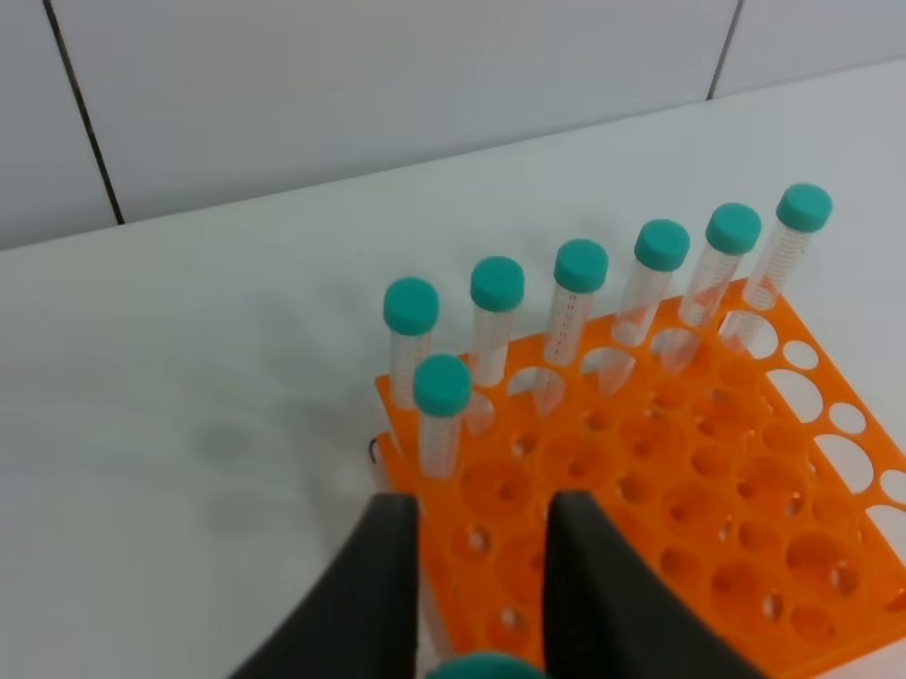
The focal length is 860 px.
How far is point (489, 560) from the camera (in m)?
0.34
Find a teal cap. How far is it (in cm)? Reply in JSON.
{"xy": [803, 208], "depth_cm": 36.8}
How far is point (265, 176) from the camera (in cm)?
51.8
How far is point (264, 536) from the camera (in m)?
0.38
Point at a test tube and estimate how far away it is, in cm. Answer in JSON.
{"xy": [411, 300], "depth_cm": 32.0}
